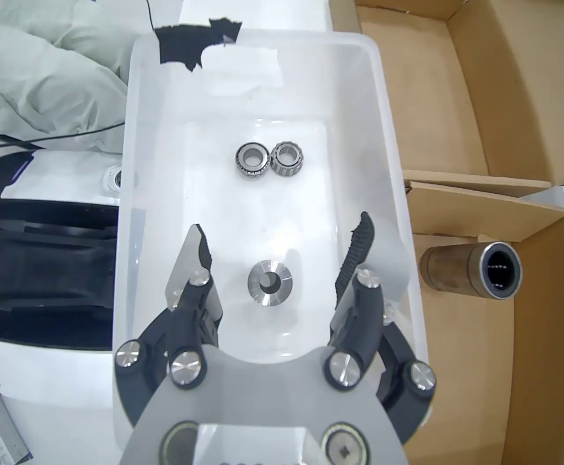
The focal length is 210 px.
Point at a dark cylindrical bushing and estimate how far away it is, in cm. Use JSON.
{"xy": [488, 270], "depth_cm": 18.1}
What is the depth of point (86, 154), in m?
0.452
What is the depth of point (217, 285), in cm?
22.0
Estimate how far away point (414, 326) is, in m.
0.134
